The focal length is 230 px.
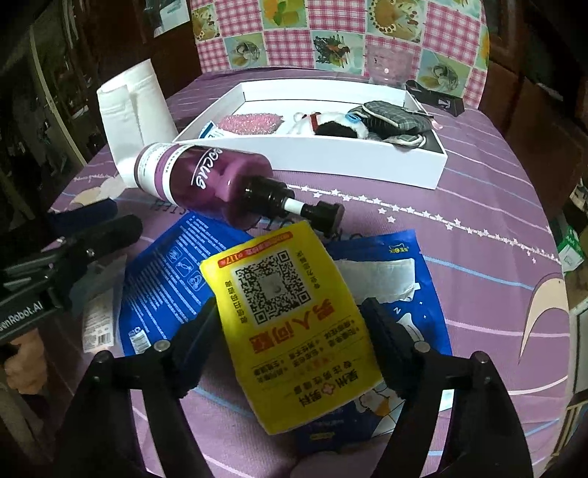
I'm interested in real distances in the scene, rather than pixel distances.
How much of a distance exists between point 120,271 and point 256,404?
0.470 feet

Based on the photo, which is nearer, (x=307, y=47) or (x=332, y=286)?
(x=332, y=286)

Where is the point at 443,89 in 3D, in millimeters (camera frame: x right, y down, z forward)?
(349, -352, 339)

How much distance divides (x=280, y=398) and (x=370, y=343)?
0.048 m

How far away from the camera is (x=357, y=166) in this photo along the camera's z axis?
18.0 centimetres

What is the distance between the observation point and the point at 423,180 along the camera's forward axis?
17.1 centimetres

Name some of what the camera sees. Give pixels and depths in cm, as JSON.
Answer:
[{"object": "yellow tissue pack", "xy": [294, 324], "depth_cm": 10.1}, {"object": "blue pouch", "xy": [404, 316], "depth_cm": 11.4}]

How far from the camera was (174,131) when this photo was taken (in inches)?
8.94

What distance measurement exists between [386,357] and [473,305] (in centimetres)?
9.6

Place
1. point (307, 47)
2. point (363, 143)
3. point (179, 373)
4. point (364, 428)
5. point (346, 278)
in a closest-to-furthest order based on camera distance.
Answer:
point (179, 373), point (364, 428), point (346, 278), point (363, 143), point (307, 47)

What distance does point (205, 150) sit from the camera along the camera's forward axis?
0.145m

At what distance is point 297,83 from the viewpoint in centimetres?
28.6

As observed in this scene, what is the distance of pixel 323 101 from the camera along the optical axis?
0.984ft

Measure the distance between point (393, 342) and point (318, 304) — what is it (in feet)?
0.136

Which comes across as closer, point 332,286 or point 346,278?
point 332,286

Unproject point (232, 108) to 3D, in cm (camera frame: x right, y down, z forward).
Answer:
(-9.0, -20.4, 29.3)

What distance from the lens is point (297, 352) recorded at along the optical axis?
0.308 ft

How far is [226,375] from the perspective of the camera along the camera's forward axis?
0.363ft
